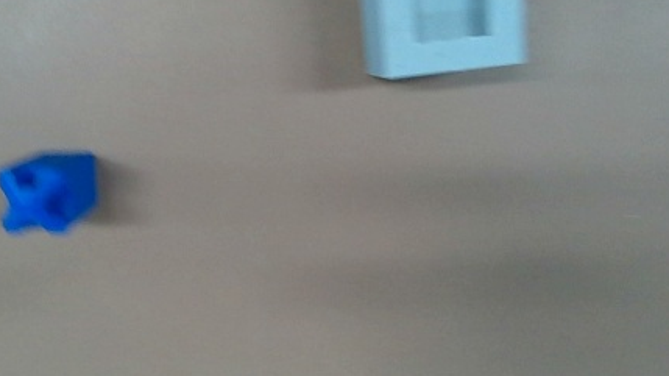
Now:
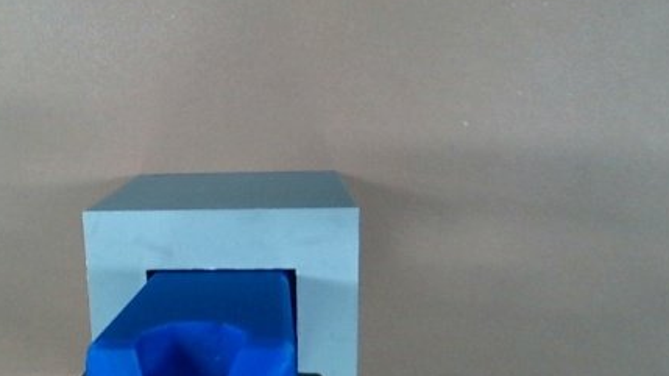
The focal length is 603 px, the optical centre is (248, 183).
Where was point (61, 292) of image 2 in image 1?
[313, 36]
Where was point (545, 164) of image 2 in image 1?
out of view
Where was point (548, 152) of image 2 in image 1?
out of view
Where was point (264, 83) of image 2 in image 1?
out of view
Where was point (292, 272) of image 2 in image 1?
out of view
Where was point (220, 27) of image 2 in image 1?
out of view
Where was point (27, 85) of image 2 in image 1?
out of view
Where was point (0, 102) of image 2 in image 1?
out of view
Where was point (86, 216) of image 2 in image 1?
out of view
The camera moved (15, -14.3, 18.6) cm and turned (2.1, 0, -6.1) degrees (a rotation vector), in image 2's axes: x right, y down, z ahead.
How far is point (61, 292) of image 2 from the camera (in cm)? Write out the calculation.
In image 1: (313, 36)
Lens distortion: small
Without the rotation = (313, 36) rotated by (-2.1, 0, 6.1) degrees = (326, 67)
Shift in x = 326 - 61 = 265 px
Pixels from centre = 326 - 248 = 78 px
Depth = (focal length × move right - pixels from centre × move ahead) / shift = (603 × 15 - 78 × 18.6) / 265 = (9045 - 1450.8) / 265 = 7594.2 / 265 = 28.7 cm
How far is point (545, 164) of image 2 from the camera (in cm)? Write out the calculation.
In image 1: out of view, so can't triangulate
Depth by eye ≈ 26.8 cm
